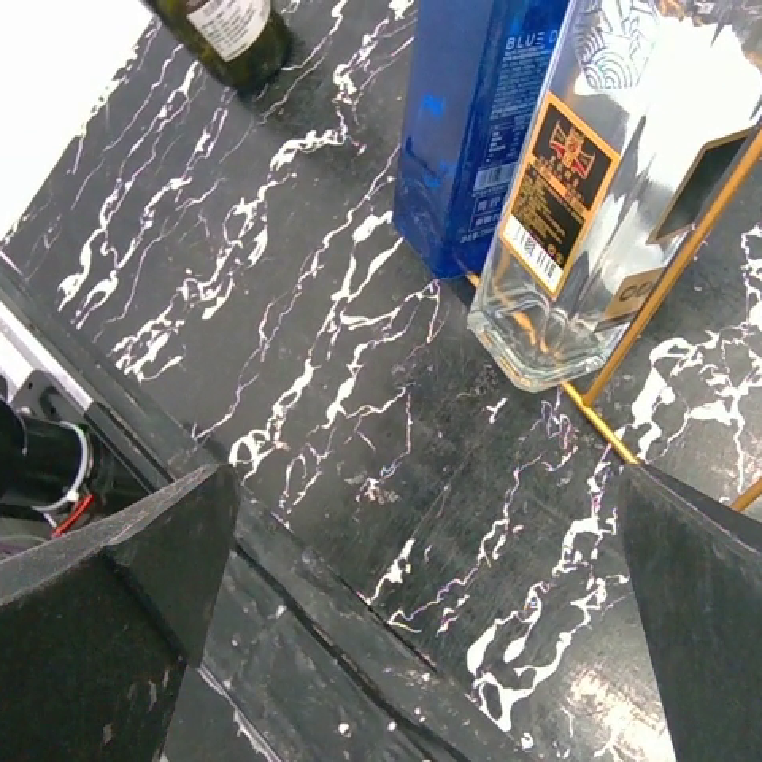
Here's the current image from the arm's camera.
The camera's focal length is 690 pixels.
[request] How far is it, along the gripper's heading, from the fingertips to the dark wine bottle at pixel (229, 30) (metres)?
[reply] 0.418 metres more.
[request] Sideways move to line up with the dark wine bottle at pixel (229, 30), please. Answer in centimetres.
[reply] Should be 13.0 centimetres to the left.
